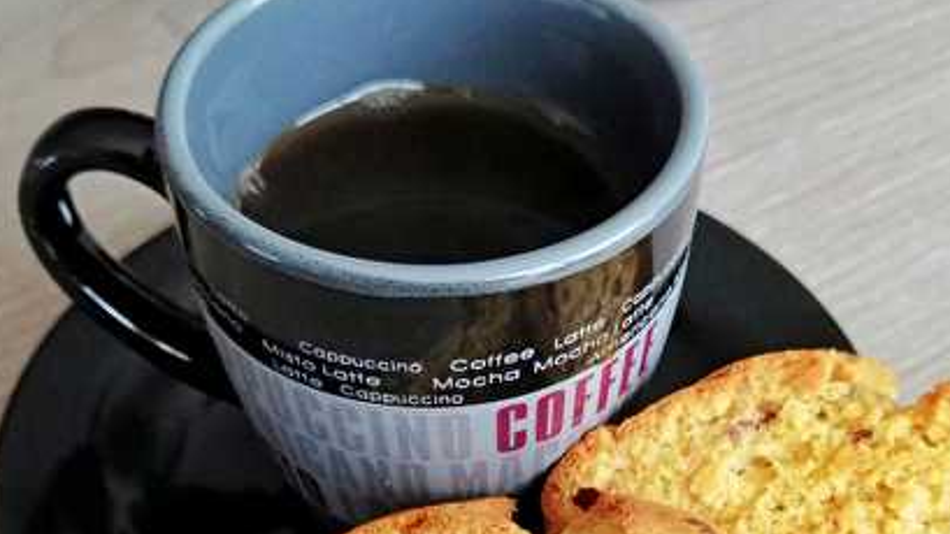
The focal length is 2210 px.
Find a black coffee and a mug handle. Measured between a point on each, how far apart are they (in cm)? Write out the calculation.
Black coffee: at (433, 179), depth ≈ 28.1 cm
Mug handle: at (96, 263), depth ≈ 27.6 cm
Gap in the image plane ≈ 4.3 cm
Depth gap = 28.1 - 27.6 = 0.5 cm
Straight-line distance = sqrt(gap in the image plane^2 + depth gap^2) = sqrt(4.3^2 + 0.5^2) = 4.3 cm
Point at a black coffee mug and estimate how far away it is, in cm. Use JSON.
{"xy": [398, 326], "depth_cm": 24.3}
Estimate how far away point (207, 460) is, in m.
0.288
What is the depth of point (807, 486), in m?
0.272
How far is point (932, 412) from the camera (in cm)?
27.7
